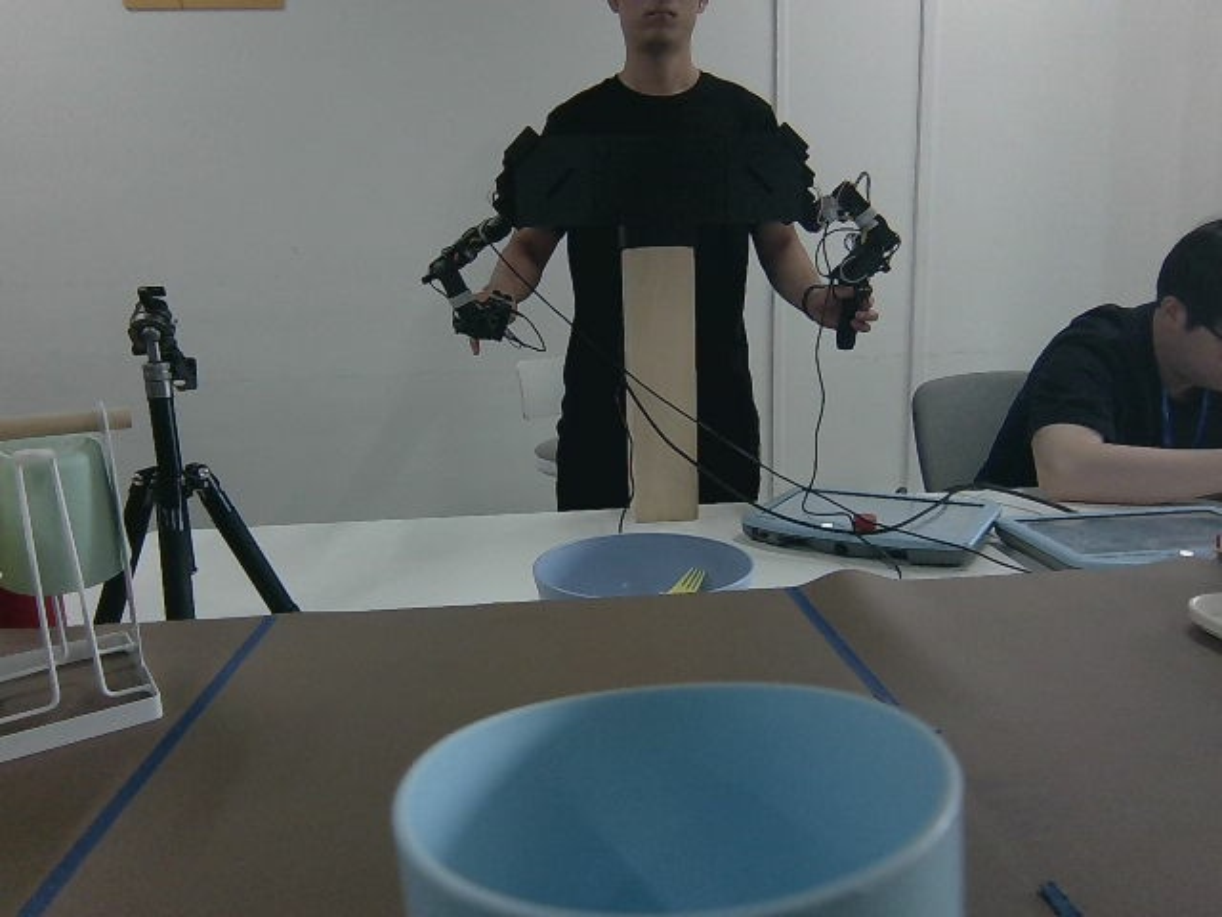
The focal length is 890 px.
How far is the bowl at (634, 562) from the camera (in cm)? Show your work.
Physical size: about 19.3 cm
Edge pixels: (533, 569), (750, 558)
Apparent size = sqrt((750 - 533)^2 + (569 - 558)^2) = 217 px
Distance = focal length * physical size / apparent size = 890 * 19.3 / 217 = 79.2 cm
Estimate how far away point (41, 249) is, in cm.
229.9
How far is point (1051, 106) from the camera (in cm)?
250.9
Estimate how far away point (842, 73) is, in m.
2.431
